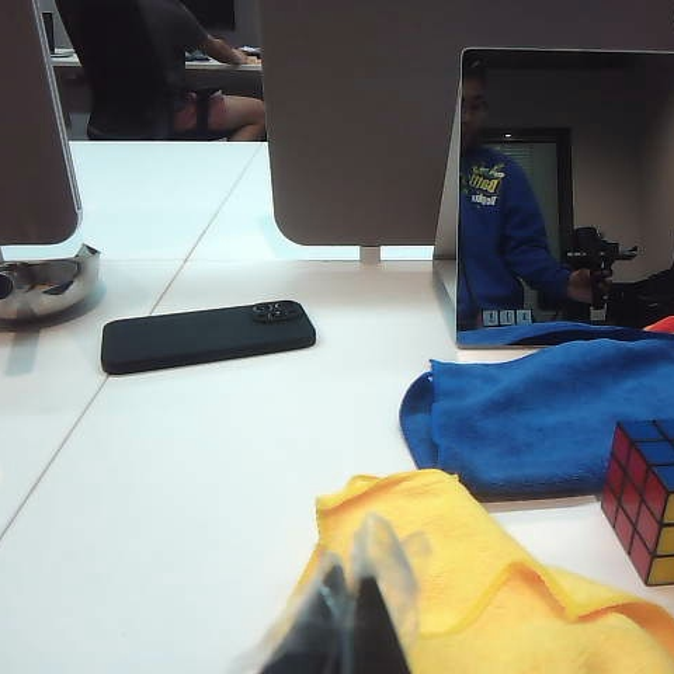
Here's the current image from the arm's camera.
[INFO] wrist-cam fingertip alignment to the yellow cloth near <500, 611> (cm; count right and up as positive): [+4.5, -14.5]
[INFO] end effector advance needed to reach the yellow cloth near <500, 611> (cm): 11.1
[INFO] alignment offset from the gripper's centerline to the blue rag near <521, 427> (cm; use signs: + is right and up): [+7.7, -16.7]
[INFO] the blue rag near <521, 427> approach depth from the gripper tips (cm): 26.4
